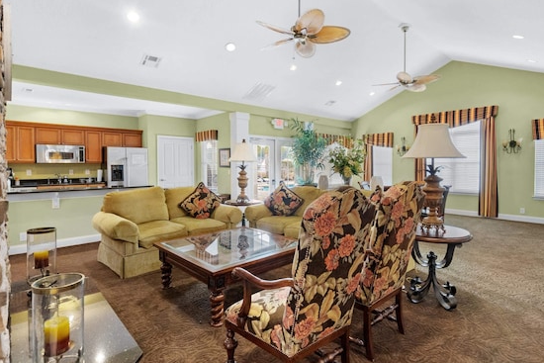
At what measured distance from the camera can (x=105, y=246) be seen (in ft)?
13.1

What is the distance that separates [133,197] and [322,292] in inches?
133

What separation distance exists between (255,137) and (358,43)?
302 cm

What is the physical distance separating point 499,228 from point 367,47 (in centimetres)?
425

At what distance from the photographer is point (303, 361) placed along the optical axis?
2106 millimetres

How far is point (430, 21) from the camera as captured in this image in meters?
4.73

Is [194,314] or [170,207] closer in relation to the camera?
[194,314]

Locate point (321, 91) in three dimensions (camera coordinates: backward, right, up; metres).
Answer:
(-7.09, 1.15, 2.06)

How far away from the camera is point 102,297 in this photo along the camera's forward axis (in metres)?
1.79

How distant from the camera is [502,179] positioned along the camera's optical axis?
6741 mm

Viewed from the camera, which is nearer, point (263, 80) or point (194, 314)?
point (194, 314)

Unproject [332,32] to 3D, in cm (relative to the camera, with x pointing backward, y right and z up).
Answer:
(-310, 61, 150)

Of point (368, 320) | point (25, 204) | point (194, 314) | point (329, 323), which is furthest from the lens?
point (25, 204)

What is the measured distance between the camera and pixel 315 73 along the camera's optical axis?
20.5ft

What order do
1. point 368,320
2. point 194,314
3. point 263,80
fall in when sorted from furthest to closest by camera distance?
point 263,80
point 194,314
point 368,320

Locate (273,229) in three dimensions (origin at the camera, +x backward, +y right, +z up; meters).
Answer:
(-4.32, 0.03, -0.65)

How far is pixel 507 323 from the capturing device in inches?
98.4

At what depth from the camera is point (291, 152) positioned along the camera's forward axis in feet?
26.2

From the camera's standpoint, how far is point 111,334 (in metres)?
1.38

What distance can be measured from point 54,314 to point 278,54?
5.07 metres

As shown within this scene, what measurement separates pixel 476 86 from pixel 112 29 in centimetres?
729

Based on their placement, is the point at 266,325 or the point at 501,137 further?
the point at 501,137

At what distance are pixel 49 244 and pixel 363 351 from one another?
83.5 inches
